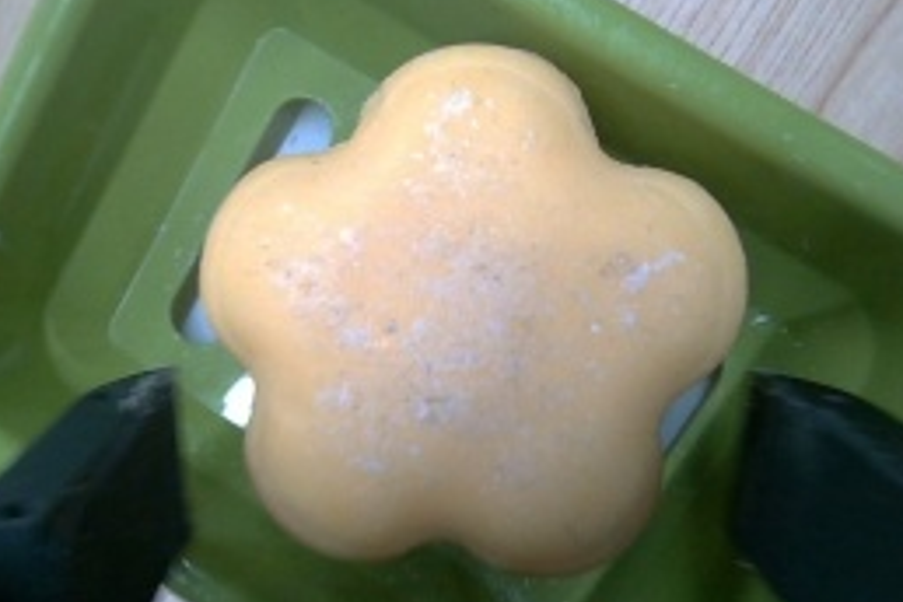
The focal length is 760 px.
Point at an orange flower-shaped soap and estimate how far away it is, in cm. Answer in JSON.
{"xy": [474, 309], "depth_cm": 7.3}
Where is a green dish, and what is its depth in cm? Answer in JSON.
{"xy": [22, 197], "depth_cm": 10.3}
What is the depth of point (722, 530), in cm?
10.8
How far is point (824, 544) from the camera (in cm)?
7.6
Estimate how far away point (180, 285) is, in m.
0.122
